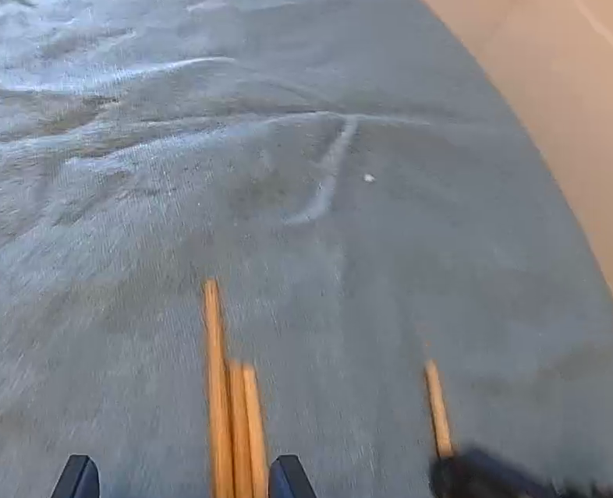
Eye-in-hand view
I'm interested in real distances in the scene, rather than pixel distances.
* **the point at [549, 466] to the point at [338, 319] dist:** 13.9 cm
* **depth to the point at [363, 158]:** 25.8 cm
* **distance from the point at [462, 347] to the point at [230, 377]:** 11.4 cm
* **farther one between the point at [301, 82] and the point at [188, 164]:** the point at [301, 82]
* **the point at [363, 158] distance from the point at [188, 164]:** 9.6 cm
